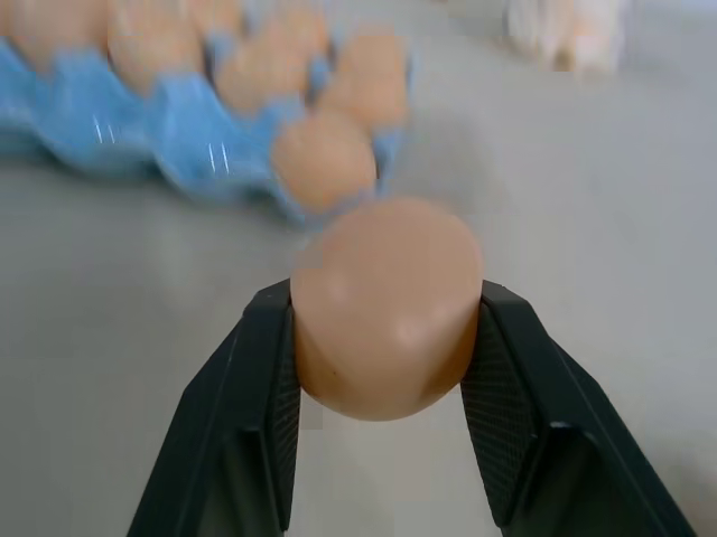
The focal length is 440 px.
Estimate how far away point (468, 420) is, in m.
0.083
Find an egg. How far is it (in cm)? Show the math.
Position in the image: (387, 285)
Opposite edges: (294, 309), (477, 309)
Apparent size = 477 - 294 = 183 px
True size ≈ 3.3 cm
Distance from the camera = focal length · true size / apparent size = 440 · 3.3 / 183 = 7.9 cm
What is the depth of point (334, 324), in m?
0.074
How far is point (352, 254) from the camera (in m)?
0.079
